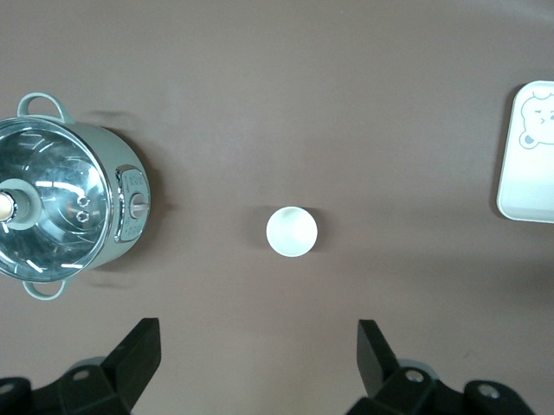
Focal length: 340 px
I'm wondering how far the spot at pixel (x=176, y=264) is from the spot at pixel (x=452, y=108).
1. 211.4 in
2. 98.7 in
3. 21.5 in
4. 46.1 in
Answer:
3. 21.5 in
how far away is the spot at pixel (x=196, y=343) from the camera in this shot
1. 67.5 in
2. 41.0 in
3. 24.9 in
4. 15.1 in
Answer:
3. 24.9 in
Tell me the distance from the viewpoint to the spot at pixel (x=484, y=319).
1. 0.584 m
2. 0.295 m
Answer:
1. 0.584 m
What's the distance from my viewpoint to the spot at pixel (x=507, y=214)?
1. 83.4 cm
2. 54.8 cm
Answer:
2. 54.8 cm
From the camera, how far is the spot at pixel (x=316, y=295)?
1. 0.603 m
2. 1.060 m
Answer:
1. 0.603 m
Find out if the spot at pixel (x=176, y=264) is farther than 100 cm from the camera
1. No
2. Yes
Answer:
1. No
